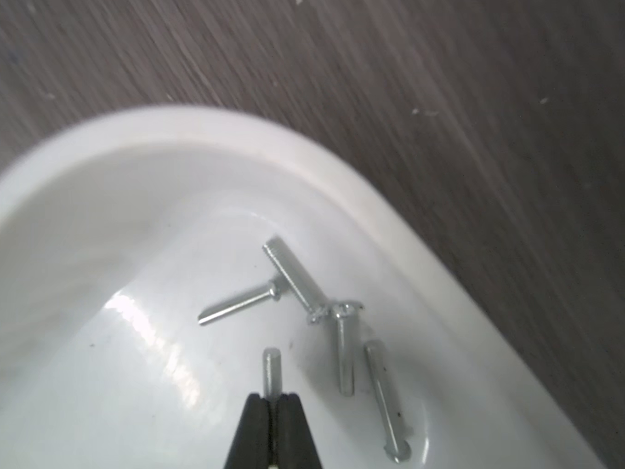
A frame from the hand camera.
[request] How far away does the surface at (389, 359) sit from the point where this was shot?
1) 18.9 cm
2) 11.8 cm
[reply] 2
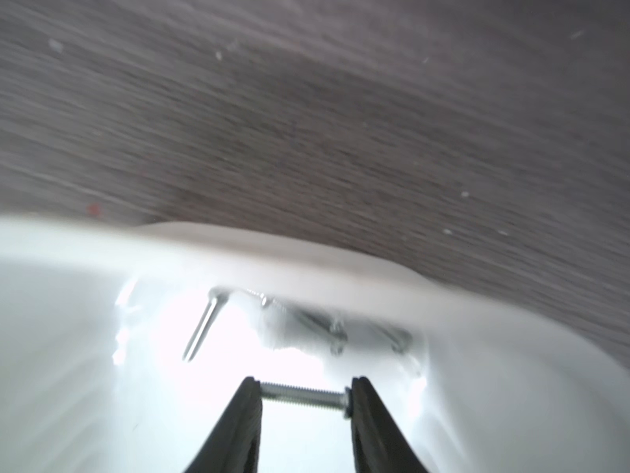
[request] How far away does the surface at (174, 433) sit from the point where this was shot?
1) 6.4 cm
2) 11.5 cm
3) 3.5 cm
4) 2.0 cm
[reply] 2
